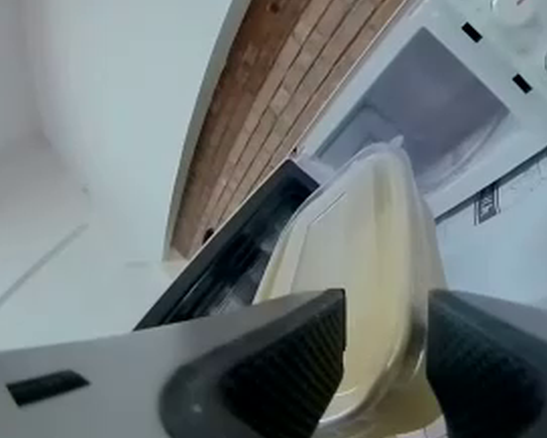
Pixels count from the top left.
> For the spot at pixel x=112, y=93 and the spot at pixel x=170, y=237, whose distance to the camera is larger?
the spot at pixel x=170, y=237
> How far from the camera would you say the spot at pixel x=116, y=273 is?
2.78 m
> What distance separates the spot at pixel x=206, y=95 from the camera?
1.10 m
